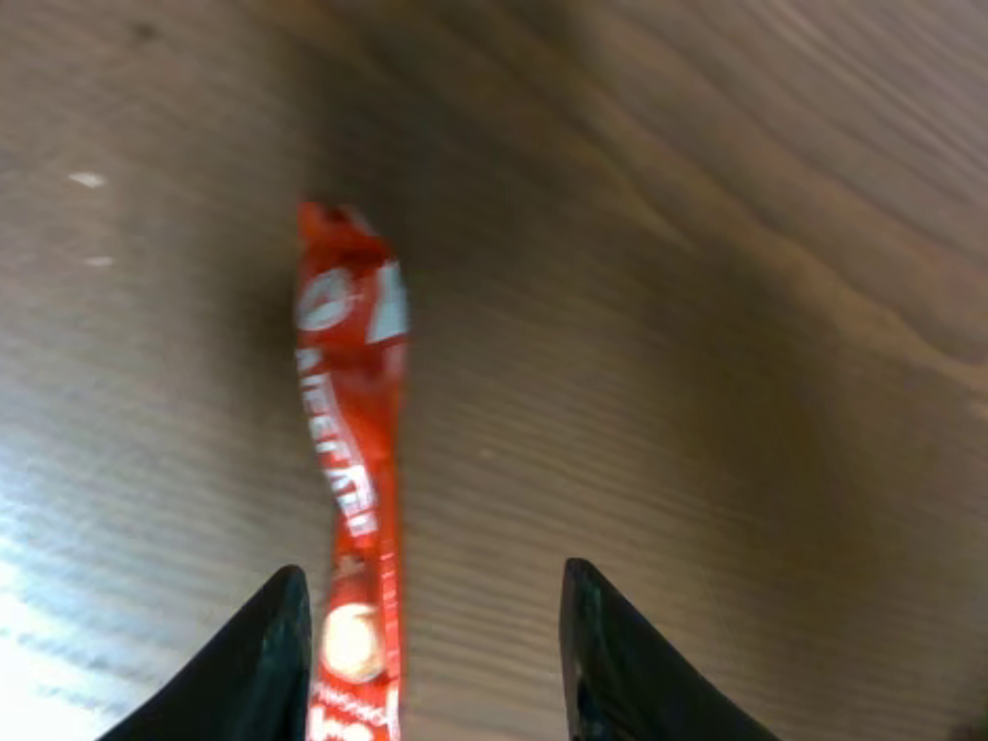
how far the red packet from gripper fingers
0.082 m
